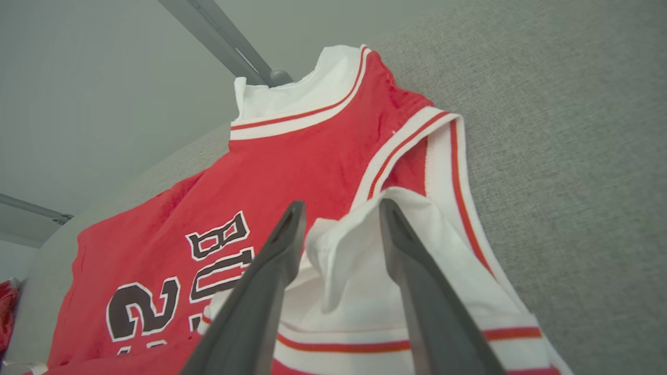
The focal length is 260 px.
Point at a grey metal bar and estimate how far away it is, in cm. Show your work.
Pixel: (218, 37)
Endpoints: (212, 53), (237, 28)
Size in pixels = √((237 - 212)² + (53 - 28)²) = 35 px
True size ≈ 7.2 cm
Distance from the camera = focal length × true size / size in pixels = 260 × 7.2 / 35 = 53.5 cm
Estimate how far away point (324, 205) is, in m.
0.17
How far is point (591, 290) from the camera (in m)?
0.09
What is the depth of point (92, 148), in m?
0.68
